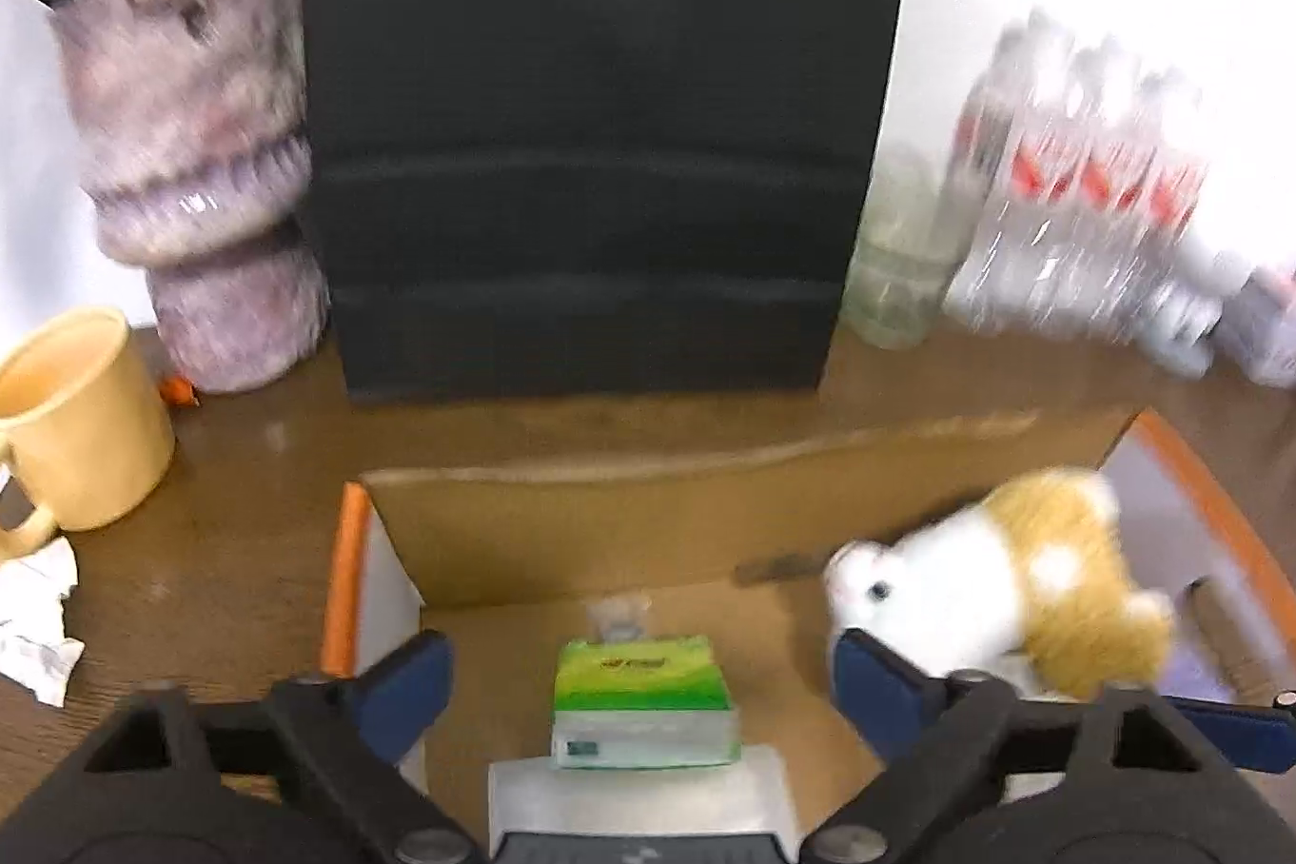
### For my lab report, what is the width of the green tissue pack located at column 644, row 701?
Approximately 4.6 centimetres.

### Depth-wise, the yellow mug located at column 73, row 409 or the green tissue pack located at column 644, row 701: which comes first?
The green tissue pack.

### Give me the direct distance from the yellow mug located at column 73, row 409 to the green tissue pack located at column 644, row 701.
Approximately 27.6 centimetres.

